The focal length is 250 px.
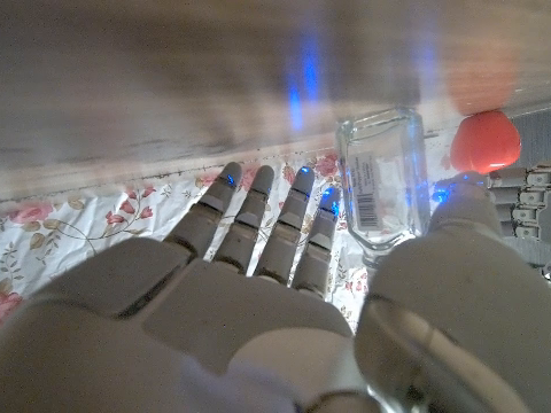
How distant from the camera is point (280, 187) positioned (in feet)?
1.968

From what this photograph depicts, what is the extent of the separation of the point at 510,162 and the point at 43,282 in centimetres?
66.4

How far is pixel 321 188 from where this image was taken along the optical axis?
2.096 ft

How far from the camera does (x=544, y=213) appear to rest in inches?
10.88

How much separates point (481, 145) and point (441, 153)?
2.143ft

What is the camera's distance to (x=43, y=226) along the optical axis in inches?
17.09

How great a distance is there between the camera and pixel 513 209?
30.0 cm

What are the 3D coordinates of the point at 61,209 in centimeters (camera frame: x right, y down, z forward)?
(-35.8, 0.5, 44.4)

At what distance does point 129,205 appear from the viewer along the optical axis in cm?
48.2

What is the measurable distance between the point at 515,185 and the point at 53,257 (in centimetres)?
68.3

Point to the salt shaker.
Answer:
[385,172]

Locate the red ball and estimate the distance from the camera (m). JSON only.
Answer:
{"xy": [487, 140], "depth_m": 0.246}

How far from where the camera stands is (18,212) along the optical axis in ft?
1.382

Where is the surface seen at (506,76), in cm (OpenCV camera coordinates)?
(10.1, -5.3, 10.9)

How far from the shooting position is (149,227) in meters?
0.497
